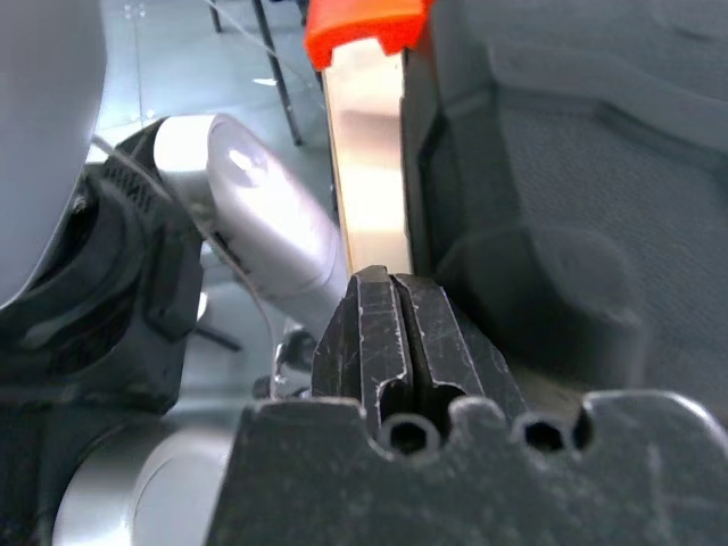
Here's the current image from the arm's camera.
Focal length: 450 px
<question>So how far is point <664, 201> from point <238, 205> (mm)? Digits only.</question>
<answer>278</answer>
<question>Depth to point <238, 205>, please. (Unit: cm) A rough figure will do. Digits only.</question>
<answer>33</answer>
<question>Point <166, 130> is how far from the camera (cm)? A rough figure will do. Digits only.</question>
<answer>31</answer>
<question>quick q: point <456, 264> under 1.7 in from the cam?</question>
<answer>no</answer>
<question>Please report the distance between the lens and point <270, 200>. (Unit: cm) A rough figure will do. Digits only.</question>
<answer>35</answer>
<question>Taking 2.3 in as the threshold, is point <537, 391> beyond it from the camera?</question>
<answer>yes</answer>
